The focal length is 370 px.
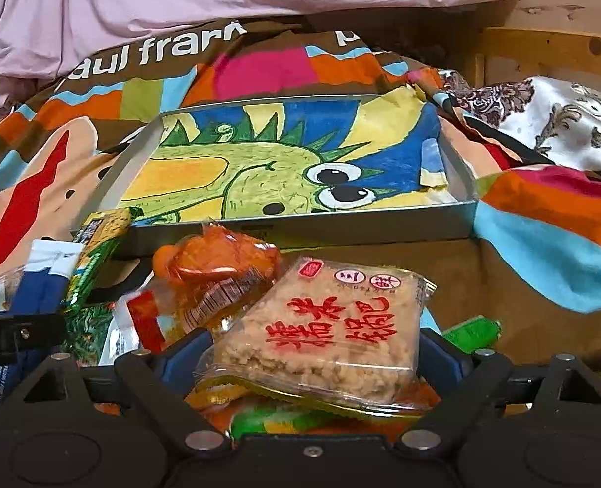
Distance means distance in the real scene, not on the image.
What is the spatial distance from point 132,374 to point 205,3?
716mm

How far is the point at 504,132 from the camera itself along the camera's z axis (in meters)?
0.350

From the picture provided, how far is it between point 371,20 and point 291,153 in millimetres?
455

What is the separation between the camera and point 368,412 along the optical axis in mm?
102

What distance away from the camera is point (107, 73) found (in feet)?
1.728

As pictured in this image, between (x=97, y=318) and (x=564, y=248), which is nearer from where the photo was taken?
(x=564, y=248)

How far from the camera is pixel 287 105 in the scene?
1.502 ft

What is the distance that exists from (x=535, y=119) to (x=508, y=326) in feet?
0.955

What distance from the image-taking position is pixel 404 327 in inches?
4.75

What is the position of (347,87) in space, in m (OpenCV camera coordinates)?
(0.064, -0.219, 0.483)

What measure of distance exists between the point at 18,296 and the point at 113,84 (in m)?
0.438

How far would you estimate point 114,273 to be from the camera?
0.281 meters

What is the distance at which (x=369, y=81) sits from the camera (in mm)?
492

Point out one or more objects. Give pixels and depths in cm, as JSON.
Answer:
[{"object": "rice cracker pack", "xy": [334, 324], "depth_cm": 12.6}]

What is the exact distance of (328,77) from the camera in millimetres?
490

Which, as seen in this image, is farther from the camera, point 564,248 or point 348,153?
point 348,153

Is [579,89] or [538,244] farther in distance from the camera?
[579,89]

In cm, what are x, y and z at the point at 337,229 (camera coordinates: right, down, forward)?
(2.7, -1.0, 26.9)
